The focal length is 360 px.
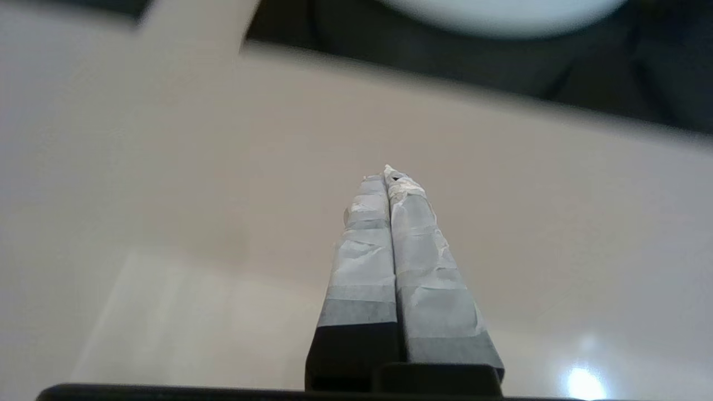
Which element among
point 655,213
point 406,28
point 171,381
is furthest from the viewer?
point 406,28

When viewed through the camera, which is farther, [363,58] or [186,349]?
[363,58]

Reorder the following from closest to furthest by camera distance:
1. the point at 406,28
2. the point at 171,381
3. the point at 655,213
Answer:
the point at 171,381 < the point at 655,213 < the point at 406,28

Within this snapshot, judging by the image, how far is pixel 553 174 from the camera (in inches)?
9.46

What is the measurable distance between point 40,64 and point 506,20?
344 millimetres

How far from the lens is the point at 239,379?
7.72 inches

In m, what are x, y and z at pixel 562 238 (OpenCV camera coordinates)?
(0.129, 0.023, 0.226)

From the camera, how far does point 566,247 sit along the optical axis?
0.735 ft

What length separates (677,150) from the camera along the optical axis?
0.248 meters

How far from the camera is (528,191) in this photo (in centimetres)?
23.6

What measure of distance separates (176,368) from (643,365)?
10.40 inches

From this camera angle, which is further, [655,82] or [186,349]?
[655,82]

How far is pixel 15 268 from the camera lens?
0.702 feet

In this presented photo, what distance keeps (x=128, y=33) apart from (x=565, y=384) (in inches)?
14.95

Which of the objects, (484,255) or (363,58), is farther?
(363,58)

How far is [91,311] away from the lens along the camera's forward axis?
0.207 meters

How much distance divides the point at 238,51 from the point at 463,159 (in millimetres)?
184

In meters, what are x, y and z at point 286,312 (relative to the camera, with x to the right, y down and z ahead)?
(-0.043, 0.064, 0.209)

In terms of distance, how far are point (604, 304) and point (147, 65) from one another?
1.144ft

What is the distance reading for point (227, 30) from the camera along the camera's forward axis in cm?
27.5

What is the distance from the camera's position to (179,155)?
241mm

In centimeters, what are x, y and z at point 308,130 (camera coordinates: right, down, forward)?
(-3.5, -5.0, 24.8)

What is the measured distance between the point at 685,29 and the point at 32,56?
507 mm
